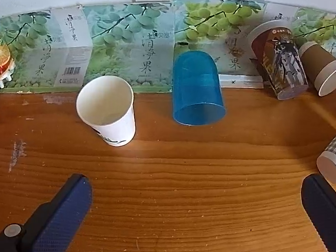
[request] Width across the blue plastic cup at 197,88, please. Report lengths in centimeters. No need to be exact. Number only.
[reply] 7
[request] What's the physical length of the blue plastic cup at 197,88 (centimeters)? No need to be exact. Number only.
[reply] 11
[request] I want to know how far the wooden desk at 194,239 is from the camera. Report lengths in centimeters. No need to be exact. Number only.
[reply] 28
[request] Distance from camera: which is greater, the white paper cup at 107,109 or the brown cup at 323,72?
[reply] brown cup
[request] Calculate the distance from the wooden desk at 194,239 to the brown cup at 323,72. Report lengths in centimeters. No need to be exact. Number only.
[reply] 32
